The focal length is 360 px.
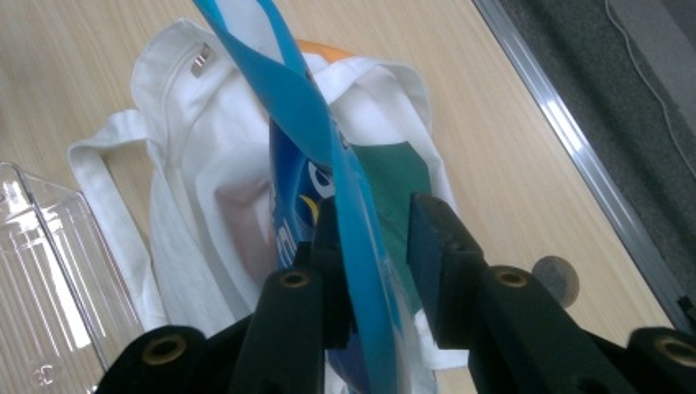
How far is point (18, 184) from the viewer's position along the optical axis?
0.297 meters

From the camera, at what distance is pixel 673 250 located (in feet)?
3.405

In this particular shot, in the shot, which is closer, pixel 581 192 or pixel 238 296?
pixel 238 296

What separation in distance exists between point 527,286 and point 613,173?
4.117 ft

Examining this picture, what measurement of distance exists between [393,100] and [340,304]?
0.242 meters

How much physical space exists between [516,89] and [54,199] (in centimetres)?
44.0

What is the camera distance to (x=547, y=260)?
0.336 m

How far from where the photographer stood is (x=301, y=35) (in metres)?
0.353

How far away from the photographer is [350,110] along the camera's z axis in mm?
261

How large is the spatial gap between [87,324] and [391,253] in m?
0.251

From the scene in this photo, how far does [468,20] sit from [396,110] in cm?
17.2

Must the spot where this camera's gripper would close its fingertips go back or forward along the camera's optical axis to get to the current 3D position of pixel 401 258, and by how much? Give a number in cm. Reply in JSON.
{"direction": "forward", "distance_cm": 10.4}

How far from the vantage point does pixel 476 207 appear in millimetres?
337

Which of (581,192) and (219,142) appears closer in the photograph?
(219,142)

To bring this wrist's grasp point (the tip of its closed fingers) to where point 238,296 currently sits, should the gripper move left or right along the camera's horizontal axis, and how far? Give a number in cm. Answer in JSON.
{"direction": "left", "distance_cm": 8.1}

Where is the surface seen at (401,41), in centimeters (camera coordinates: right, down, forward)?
(5.5, -15.8, 36.4)

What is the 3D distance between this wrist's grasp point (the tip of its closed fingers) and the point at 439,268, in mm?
38

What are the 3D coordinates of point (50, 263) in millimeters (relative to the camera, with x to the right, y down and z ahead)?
(-241, 54, 287)

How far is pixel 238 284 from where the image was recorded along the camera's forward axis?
239 millimetres

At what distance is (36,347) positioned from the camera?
27.4cm

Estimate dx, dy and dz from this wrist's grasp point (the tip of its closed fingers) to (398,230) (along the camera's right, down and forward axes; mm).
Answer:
(23, 15, 112)

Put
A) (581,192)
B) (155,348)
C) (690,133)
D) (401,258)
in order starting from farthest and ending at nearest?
(690,133) > (581,192) > (401,258) > (155,348)

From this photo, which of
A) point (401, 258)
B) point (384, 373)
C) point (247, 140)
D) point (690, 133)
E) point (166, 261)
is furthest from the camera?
point (690, 133)

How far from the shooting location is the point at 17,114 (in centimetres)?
30.8

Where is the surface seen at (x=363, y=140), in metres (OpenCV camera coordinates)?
(0.012, -0.040, 0.254)

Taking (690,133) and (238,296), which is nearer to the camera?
(238,296)

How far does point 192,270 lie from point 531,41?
1227mm
